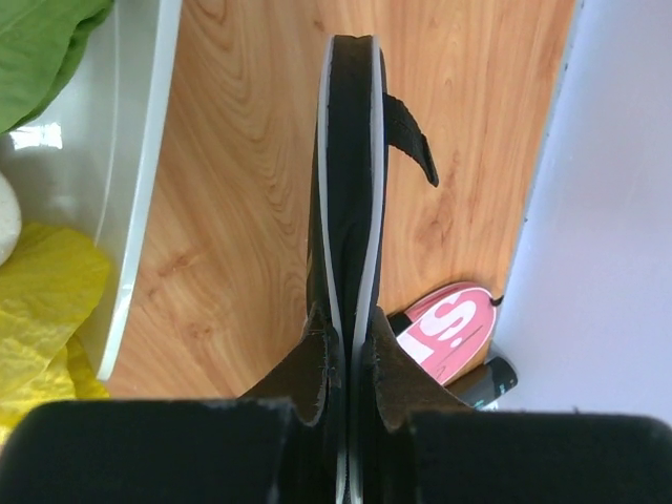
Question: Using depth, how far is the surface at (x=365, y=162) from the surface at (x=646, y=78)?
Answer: I'd say 0.433 meters.

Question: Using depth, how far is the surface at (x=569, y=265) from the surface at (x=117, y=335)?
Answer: I'd say 0.558 meters.

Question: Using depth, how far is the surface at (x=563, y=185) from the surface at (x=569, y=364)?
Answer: I'd say 0.312 meters.

